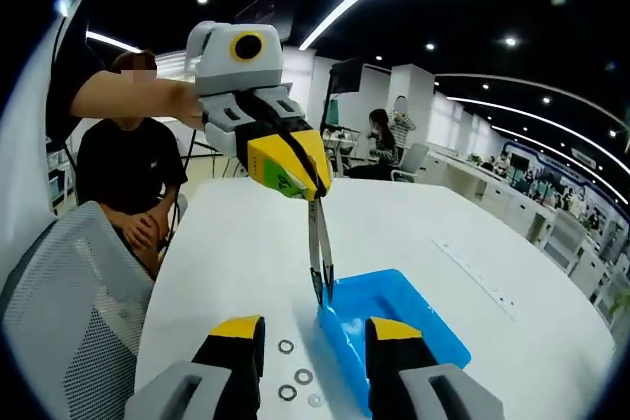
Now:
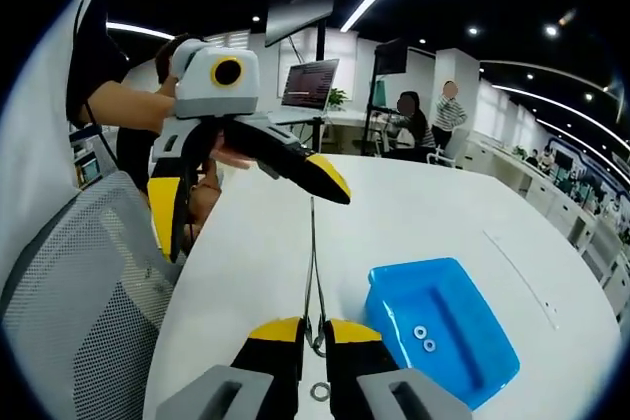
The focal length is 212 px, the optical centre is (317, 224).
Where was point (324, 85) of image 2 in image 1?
hidden
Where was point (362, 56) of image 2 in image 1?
[318, 75]
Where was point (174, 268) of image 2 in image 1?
[146, 290]
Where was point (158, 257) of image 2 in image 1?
[130, 282]
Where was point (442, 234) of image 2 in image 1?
[389, 247]
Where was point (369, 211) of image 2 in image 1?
hidden
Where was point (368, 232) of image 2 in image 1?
hidden
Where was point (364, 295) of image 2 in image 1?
[315, 307]
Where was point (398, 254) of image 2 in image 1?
[346, 268]
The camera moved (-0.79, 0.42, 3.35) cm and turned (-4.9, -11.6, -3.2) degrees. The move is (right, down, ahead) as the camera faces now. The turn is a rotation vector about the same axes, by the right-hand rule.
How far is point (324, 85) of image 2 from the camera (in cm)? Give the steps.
In image 1: hidden, so can't triangulate
Depth ≈ 67.7 cm
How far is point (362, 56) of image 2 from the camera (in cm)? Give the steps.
In image 1: (318, 75)
Lens distortion: too large to triangulate
Depth ≈ 323.0 cm
